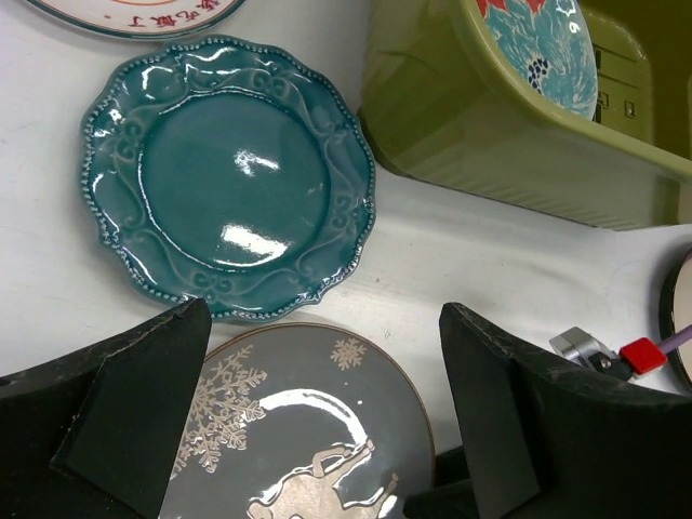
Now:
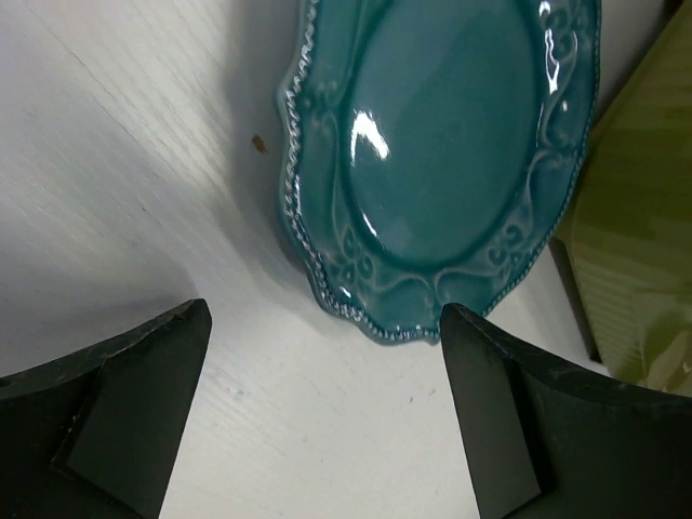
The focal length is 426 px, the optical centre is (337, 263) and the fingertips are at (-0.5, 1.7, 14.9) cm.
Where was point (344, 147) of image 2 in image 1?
[166, 237]
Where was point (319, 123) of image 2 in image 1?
[131, 239]
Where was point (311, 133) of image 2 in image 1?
[129, 246]
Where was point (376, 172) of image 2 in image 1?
[199, 235]
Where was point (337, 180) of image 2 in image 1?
[170, 255]
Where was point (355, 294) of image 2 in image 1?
[220, 304]
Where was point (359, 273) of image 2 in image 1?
[218, 291]
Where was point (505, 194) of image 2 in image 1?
[321, 182]
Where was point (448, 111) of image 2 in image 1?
[226, 175]
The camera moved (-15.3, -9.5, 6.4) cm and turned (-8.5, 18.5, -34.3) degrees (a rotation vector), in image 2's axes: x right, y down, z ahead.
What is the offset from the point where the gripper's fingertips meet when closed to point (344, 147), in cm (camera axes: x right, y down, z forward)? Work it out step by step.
In image 1: (166, 237)
Lens distortion: small
Without the rotation = (166, 237) rotated by (8.5, -18.5, 34.3) degrees = (54, 1)
Disparity in x = 54 − 344 = -290 px
Pixels from centre = 54 − 337 = -283 px
Depth = (focal length × move right − pixels from centre × move ahead) / disparity = (426 × (-15.3) − (-283) × 6.4) / (-290) = (-6517.8 − (-1811.2)) / (-290) = -4706.6 / (-290) = 16.2 cm
Right of the camera = (x − centre x) × depth / focal length = (344 − 337) × 16.2 / 426 = 0.3 cm
Down from the camera = (y − centre y) × depth / focal length = (147 − 263) × 16.2 / 426 = -4.4 cm
Offset = (right, down, depth) − fingertips = (0.3, -4.4, 16.2) − (-0.5, 1.7, 14.9) = (0.8, -6.1, 1.3) cm
Between the fingers? no
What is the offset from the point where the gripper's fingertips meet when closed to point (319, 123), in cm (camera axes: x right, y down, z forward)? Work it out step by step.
In image 1: (131, 239)
Lens distortion: small
Without the rotation = (131, 239) rotated by (8.5, -18.5, 34.3) degrees = (7, -30)
Disparity in x = 7 − 319 = -312 px
Pixels from centre = 7 − 337 = -330 px
Depth = (focal length × move right − pixels from centre × move ahead) / disparity = (426 × (-15.3) − (-330) × 6.4) / (-312) = (-6517.8 − (-2112)) / (-312) = -4405.8 / (-312) = 14.1 cm
Right of the camera = (x − centre x) × depth / focal length = (319 − 337) × 14.1 / 426 = -0.6 cm
Down from the camera = (y − centre y) × depth / focal length = (123 − 263) × 14.1 / 426 = -4.6 cm
Offset = (right, down, depth) − fingertips = (-0.6, -4.6, 14.1) − (-0.5, 1.7, 14.9) = (-0.1, -6.3, -0.8) cm
Between the fingers? no
